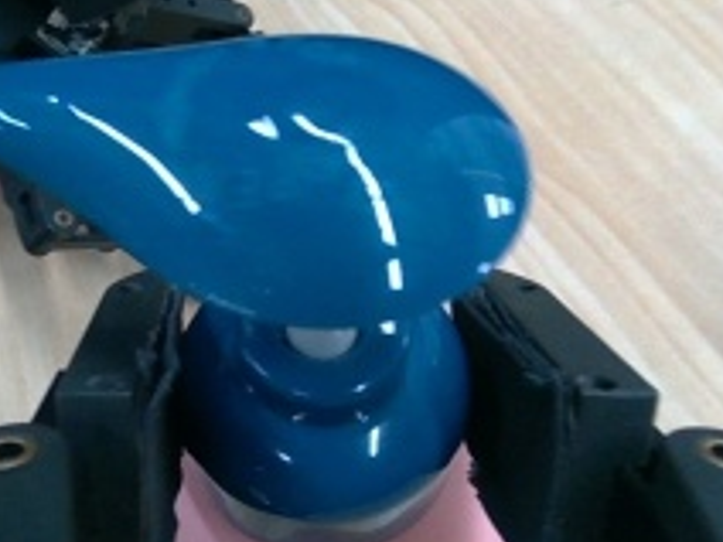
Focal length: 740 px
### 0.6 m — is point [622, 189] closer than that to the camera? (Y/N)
Y.

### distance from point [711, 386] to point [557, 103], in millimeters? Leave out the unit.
129

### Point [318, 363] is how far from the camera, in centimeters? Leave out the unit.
7.7

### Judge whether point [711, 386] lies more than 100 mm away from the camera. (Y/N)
Y.

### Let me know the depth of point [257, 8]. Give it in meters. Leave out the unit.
0.351

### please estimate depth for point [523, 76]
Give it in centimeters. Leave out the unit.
32.3

